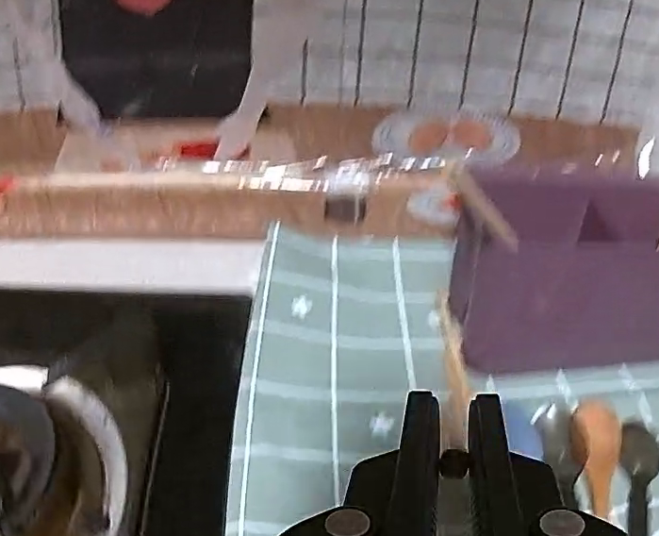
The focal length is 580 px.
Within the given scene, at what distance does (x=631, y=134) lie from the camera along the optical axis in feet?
1.423

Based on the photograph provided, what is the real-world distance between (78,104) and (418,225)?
30.0cm

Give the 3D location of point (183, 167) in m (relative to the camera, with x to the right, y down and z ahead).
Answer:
(-0.122, -0.080, 0.462)

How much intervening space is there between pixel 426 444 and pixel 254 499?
8.35 inches

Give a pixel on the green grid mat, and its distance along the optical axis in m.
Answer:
(335,375), 0.364 m

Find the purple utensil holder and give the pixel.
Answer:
(589, 299)

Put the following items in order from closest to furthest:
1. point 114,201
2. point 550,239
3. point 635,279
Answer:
point 635,279 < point 550,239 < point 114,201

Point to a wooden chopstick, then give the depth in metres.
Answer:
(450, 351), 0.371 metres

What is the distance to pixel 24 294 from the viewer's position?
1.385 ft

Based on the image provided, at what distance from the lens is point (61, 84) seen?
0.420m

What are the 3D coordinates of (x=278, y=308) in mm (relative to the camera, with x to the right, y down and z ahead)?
(-35, 27, 399)

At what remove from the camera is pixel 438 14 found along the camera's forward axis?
1.270ft

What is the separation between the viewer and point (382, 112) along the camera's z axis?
1.424 feet

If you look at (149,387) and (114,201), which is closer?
(149,387)

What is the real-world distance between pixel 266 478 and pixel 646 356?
0.269 meters

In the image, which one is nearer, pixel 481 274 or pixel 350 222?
pixel 481 274

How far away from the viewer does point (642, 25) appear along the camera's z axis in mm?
378

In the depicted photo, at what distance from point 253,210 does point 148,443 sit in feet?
0.728

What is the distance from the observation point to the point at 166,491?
0.289 m

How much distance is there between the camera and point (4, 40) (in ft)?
1.299
